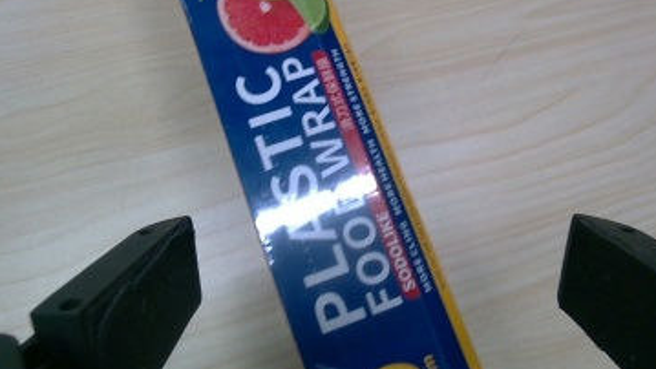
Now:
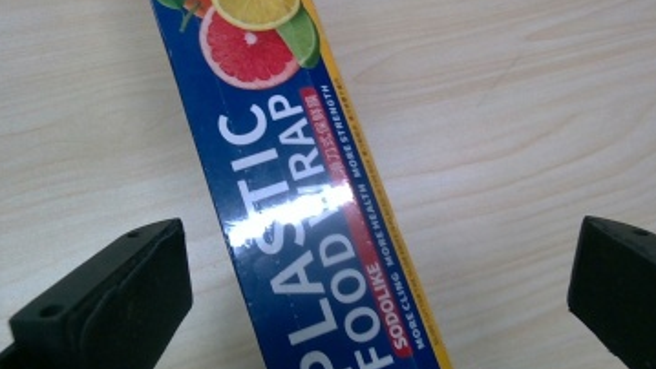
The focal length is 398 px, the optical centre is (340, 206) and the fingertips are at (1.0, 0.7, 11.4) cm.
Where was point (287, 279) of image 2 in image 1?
[301, 226]
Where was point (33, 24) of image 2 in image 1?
[58, 6]
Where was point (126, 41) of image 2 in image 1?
[145, 20]
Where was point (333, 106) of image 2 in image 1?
[343, 68]
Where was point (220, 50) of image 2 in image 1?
[236, 17]
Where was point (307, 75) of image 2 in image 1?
[318, 40]
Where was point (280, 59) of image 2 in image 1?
[293, 25]
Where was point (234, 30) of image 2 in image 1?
out of view
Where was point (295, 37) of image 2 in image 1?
[306, 5]
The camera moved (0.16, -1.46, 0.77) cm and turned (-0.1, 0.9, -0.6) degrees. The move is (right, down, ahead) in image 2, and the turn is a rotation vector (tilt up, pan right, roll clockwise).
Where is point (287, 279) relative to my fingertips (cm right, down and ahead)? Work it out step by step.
Same point in image 1: (301, 226)
Lens distortion: small
Corrected for the turn = (301, 226) rotated by (0.1, -0.9, 0.6) degrees = (294, 225)
Parallax in y = 225 - 279 = -54 px
Pixels from centre = 225 - 206 = 19 px
Depth = (focal length * move down - pixels from centre * move ahead) / parallax = (398 * (-1.46) - 19 * 0.77) / (-54) = (-581.08 - 14.63) / (-54) = -595.71 / (-54) = 11.0 cm
Right of the camera = (x - centre x) * depth / focal length = (287 - 340) * 11.0 / 398 = -1.5 cm
Down from the camera = (y - centre y) * depth / focal length = (279 - 206) * 11.0 / 398 = 2.0 cm
From the fingertips = (right, down, depth) - fingertips = (-1.5, 2.0, 11.0) - (1.0, 0.7, 11.4) = (-2.5, 1.3, -0.4) cm
Is that point where the fingertips would close? maybe
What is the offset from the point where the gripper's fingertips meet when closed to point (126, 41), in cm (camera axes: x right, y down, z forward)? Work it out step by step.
Same point in image 1: (145, 20)
Lens distortion: small
Corrected for the turn = (145, 20) rotated by (0.1, -0.9, 0.6) degrees = (139, 16)
Parallax in y = 16 - 41 = -25 px
Pixels from centre = 16 - 206 = -190 px
Depth = (focal length * move down - pixels from centre * move ahead) / parallax = (398 * (-1.46) - (-190) * 0.77) / (-25) = (-581.08 - (-146.3)) / (-25) = -434.78 / (-25) = 17.4 cm
Right of the camera = (x - centre x) * depth / focal length = (126 - 340) * 17.4 / 398 = -9.4 cm
Down from the camera = (y - centre y) * depth / focal length = (41 - 206) * 17.4 / 398 = -7.2 cm
From the fingertips = (right, down, depth) - fingertips = (-9.4, -7.2, 17.4) - (1.0, 0.7, 11.4) = (-10.4, -7.9, 6.0) cm
Is that point where the fingertips would close? no
